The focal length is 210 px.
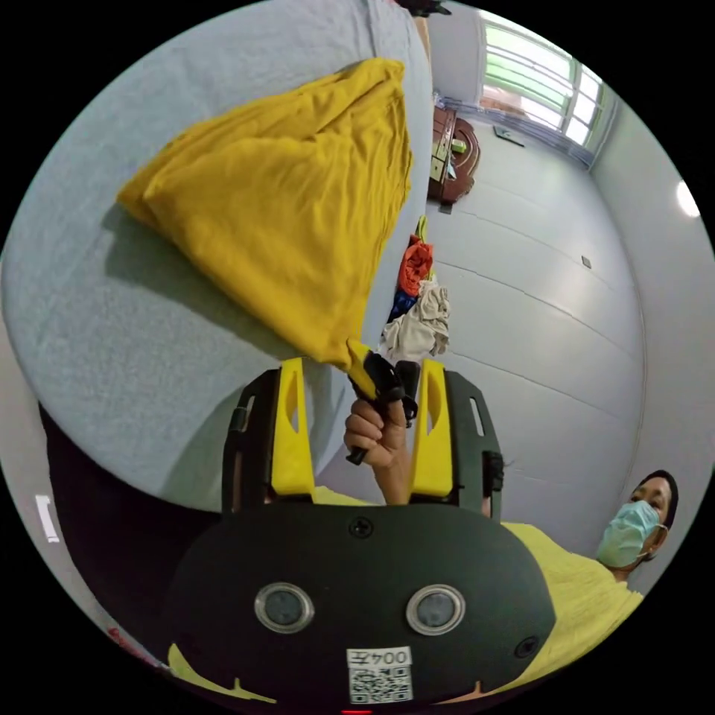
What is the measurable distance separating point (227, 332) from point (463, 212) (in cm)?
202.4

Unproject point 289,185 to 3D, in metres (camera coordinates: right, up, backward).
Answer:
(-0.062, 0.156, -0.137)

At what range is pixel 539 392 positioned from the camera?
113.2cm

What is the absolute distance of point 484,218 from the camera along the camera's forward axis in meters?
1.348

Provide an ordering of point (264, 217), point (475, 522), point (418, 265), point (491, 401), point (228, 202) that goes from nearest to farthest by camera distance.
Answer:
point (475, 522), point (228, 202), point (264, 217), point (418, 265), point (491, 401)

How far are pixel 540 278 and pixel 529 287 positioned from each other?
16.7 centimetres

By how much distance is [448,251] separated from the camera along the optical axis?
1363 millimetres

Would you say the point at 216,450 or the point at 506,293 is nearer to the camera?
the point at 216,450

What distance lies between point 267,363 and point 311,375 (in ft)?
0.402

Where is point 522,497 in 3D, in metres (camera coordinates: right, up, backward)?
(1.170, -0.956, -1.063)

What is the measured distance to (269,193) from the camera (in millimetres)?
125

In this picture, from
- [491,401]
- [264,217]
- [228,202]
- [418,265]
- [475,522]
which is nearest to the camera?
[475,522]

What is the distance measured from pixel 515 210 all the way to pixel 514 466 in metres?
2.168

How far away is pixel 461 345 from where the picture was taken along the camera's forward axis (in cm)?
127.4

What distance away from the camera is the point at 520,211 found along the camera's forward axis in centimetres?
129.7

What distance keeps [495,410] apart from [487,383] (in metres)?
0.186

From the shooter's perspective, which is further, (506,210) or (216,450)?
(506,210)

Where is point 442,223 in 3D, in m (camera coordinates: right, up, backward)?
(0.656, 1.139, -1.401)

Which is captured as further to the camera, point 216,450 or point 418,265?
point 418,265

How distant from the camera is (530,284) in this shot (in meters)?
1.222

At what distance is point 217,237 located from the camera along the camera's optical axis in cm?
10.7

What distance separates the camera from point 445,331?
3.026 feet

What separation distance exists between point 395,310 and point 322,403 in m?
0.678
